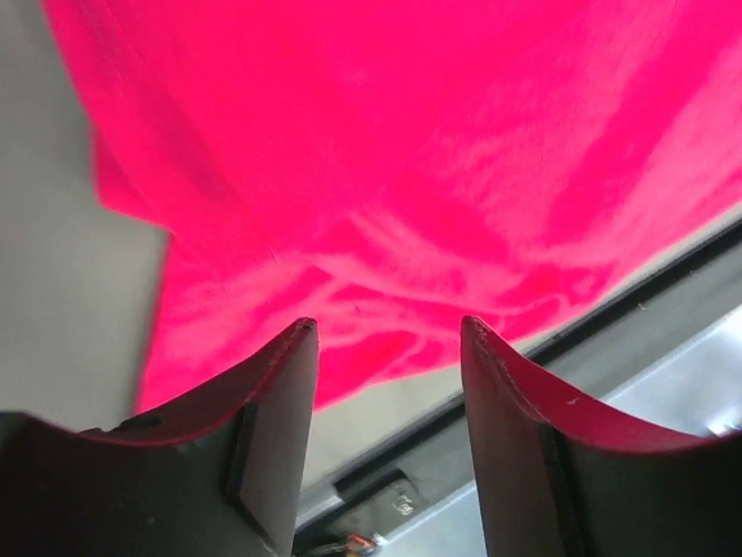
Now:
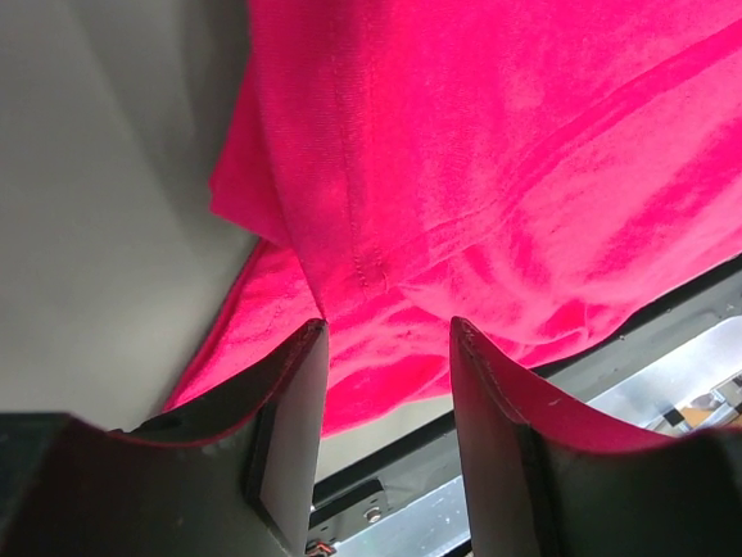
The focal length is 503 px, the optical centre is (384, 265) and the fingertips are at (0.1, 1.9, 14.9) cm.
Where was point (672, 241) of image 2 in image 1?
[626, 195]
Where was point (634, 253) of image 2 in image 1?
[591, 212]
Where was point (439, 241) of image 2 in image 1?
[319, 209]
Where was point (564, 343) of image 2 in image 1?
[543, 312]
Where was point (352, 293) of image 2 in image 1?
[244, 267]
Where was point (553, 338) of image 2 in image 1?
[526, 307]
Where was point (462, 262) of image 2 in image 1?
[376, 233]
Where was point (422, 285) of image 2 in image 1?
[324, 256]
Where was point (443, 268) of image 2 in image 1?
[345, 239]
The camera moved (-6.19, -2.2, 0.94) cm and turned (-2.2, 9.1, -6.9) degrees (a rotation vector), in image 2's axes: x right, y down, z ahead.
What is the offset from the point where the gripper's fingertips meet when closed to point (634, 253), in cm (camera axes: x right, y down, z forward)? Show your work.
Same point in image 1: (591, 212)
Lens distortion: small
Corrected for the turn = (591, 212) rotated by (2.2, -9.1, 6.9) degrees = (509, 215)
Parallax in x = 509 - 634 = -125 px
Pixels from centre = 509 - 384 = 125 px
Depth = (focal length * move right - pixels from centre * move ahead) / parallax = (503 * (-6.19) - 125 * 0.94) / (-125) = (-3113.57 - 117.5) / (-125) = -3231.07 / (-125) = 25.8 cm
Right of the camera ~ 13.0 cm
Down from the camera ~ -0.6 cm
Offset = (right, down, depth) - fingertips = (13.0, -0.6, 25.8) - (0.1, 1.9, 14.9) = (12.9, -2.5, 10.9) cm
Between the fingers? no
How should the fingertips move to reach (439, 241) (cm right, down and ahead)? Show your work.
Same point in image 1: (319, 209)
Lens distortion: small
Corrected for the turn = (319, 209) rotated by (2.2, -9.1, 6.9) degrees = (244, 175)
Parallax in x = 244 - 439 = -195 px
Pixels from centre = 244 - 384 = -140 px
Depth = (focal length * move right - pixels from centre * move ahead) / parallax = (503 * (-6.19) - (-140) * 0.94) / (-195) = (-3113.57 - (-131.6)) / (-195) = -2981.97 / (-195) = 15.3 cm
Right of the camera = (x - centre x) * depth / focal length = (439 - 384) * 15.3 / 503 = 1.7 cm
Down from the camera = (y - centre y) * depth / focal length = (241 - 265) * 15.3 / 503 = -0.7 cm
Offset = (right, down, depth) - fingertips = (1.7, -0.7, 15.3) - (0.1, 1.9, 14.9) = (1.6, -2.6, 0.4) cm
Between the fingers? no
